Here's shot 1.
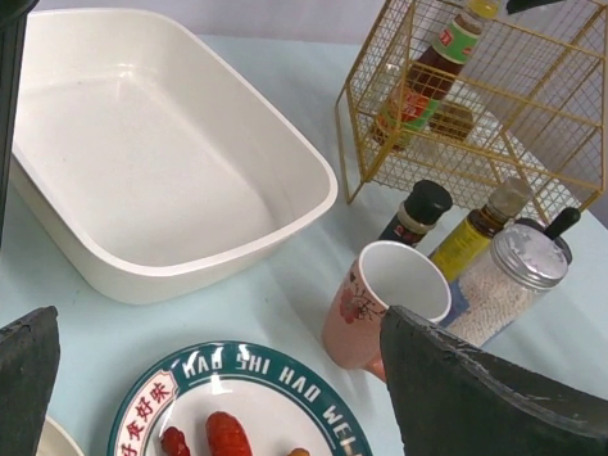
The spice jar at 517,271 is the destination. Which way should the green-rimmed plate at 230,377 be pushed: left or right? right
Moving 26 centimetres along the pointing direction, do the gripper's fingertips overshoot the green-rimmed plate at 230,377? yes
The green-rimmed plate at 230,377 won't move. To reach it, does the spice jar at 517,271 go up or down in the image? down
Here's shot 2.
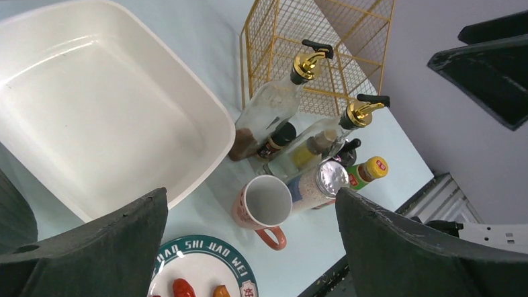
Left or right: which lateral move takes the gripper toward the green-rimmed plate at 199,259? left
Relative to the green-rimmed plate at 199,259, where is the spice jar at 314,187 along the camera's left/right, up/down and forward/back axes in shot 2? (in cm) right by 18.2 centimetres, up by 11.6 centimetres and back by 0.6 centimetres
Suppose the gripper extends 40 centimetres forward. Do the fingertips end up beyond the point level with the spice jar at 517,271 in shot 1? yes
